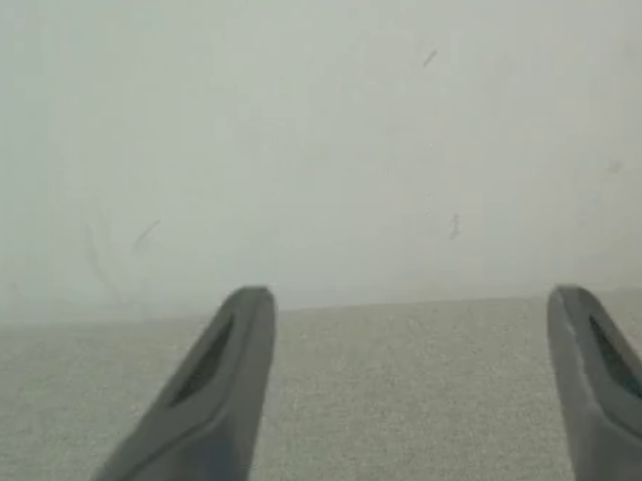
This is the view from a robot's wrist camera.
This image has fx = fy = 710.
> For this image, determine the depth of point (173, 309).
56.1 cm.
> Check whether point (217, 415) lies at a greater depth than point (562, 118). Return a boolean.
False
> Are the camera and point (109, 20) more than 100 cm apart? Return a boolean.
False
> please estimate depth for point (385, 122)
50.1 cm.
> Which sits further from the lens, point (163, 312) or point (517, 306)?
Point (163, 312).
> How far is point (385, 122) from point (217, 415)?
43.2 cm.
